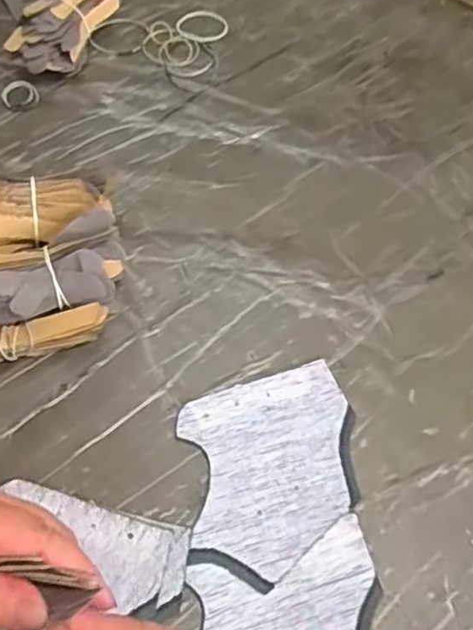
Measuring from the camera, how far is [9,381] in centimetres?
40.3

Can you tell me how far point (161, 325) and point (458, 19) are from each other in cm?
42.3

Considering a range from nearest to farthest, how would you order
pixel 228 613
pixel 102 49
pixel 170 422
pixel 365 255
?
1. pixel 228 613
2. pixel 170 422
3. pixel 365 255
4. pixel 102 49

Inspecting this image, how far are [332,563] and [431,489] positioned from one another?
74 mm

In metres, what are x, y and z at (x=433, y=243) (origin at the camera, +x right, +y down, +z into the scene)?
(0.138, -0.053, 0.491)

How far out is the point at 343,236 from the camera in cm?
48.9

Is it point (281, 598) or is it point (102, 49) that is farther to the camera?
point (102, 49)

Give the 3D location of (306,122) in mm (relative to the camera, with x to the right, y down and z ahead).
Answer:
(56, -161, 541)

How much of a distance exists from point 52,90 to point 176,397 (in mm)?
303

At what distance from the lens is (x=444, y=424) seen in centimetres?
42.5

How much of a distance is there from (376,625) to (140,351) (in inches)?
7.88

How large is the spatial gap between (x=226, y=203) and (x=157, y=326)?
0.118m

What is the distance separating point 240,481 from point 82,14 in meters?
0.411

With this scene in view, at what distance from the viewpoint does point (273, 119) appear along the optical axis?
0.540 m

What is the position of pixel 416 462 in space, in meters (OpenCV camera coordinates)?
(0.102, 0.085, 0.412)

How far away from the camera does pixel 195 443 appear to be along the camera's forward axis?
15.70 inches

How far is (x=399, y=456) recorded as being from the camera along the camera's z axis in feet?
1.354

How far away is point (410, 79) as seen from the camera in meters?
0.578

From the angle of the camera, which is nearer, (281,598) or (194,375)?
(281,598)

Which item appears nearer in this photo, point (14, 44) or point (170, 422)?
point (170, 422)

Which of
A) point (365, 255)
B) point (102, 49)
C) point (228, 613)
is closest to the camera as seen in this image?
point (228, 613)

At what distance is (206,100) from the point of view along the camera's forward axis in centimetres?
54.6

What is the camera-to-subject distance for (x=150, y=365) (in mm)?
422
